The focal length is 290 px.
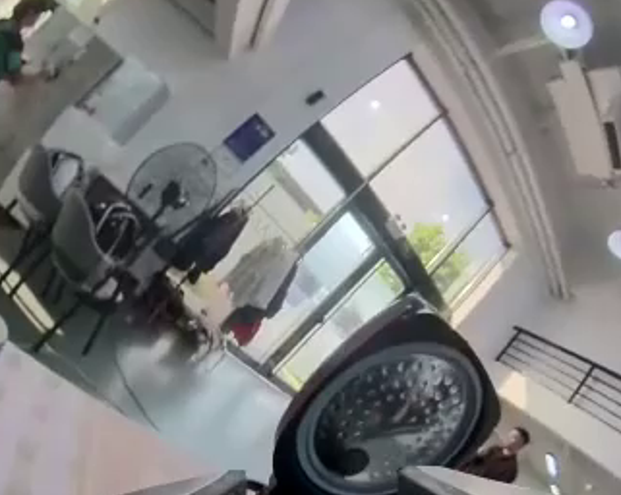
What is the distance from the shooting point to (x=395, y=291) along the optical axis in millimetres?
4044

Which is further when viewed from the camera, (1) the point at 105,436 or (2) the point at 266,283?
(2) the point at 266,283

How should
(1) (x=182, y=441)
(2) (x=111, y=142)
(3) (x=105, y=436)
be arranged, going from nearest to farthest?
1. (3) (x=105, y=436)
2. (1) (x=182, y=441)
3. (2) (x=111, y=142)

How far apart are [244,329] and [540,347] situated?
486.5 cm

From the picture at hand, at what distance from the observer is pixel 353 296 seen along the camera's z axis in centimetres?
382.3

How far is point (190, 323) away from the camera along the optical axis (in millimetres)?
2695

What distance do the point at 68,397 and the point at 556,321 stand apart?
6.189 metres

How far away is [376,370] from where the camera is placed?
25.7 cm

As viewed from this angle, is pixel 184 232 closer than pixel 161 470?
No

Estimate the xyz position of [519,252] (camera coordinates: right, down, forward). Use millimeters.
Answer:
(3515, -86, 4409)

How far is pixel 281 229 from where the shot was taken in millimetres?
3380

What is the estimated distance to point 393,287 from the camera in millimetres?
4030

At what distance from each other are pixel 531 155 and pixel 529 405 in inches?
151.87

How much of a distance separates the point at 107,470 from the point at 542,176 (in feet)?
18.884

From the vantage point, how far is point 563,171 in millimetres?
4148

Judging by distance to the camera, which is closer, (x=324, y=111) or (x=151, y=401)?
(x=151, y=401)

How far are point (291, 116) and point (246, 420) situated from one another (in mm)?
2974

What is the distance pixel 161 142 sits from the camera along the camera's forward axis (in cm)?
267.2

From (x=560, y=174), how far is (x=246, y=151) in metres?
5.045

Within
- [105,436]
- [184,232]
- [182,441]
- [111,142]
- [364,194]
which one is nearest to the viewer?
[105,436]

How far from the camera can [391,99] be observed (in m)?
3.672

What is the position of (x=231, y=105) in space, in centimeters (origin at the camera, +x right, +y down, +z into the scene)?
(-76.1, -140.6, 285.2)

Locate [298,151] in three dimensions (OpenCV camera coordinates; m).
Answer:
(-0.131, -1.079, 3.375)
